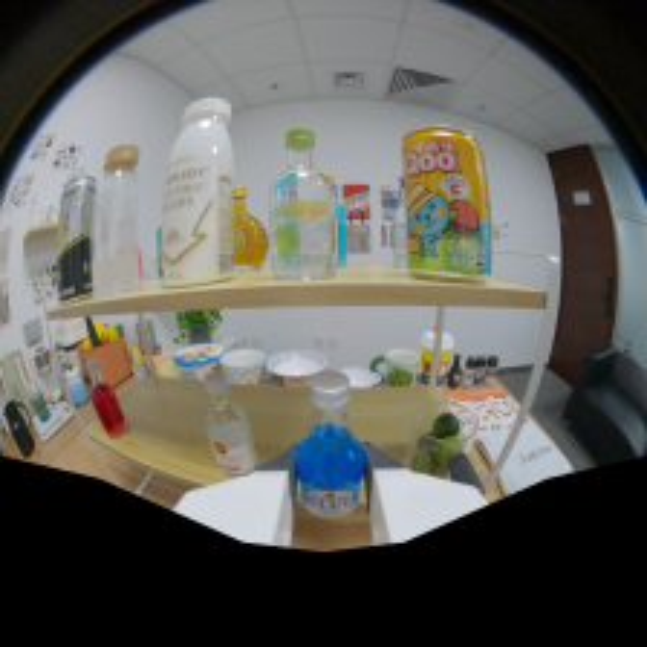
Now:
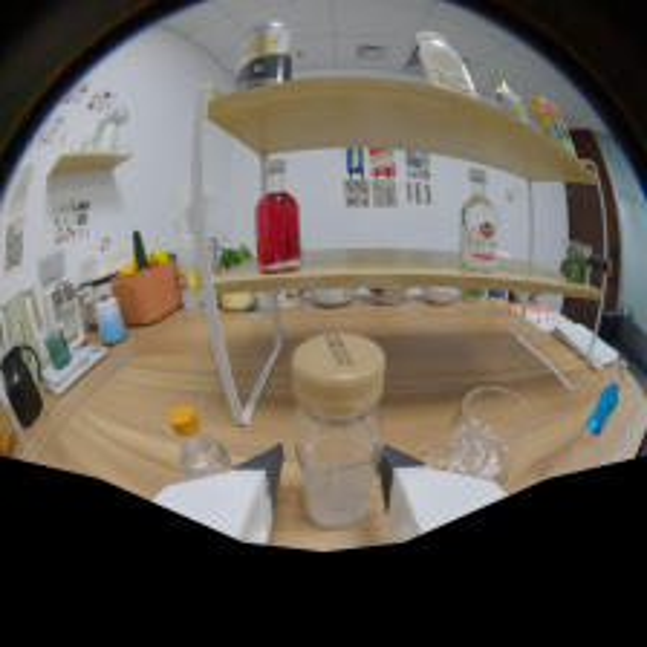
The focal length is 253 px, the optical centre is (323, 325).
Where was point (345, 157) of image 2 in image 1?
hidden
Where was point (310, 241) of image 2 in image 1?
hidden
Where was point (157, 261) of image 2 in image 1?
[108, 338]
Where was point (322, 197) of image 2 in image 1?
hidden
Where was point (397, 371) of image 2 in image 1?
hidden
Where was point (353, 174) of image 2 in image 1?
hidden
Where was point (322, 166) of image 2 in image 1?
hidden
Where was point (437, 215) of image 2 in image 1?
hidden
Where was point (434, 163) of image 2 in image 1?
hidden
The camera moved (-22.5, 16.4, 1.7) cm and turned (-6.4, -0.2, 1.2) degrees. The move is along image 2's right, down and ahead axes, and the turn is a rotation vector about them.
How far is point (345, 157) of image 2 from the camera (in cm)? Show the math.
Match in image 1: hidden, so can't triangulate
Estimated depth ~ 166.9 cm
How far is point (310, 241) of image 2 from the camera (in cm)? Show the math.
Match in image 1: hidden, so can't triangulate
Estimated depth ~ 195.6 cm
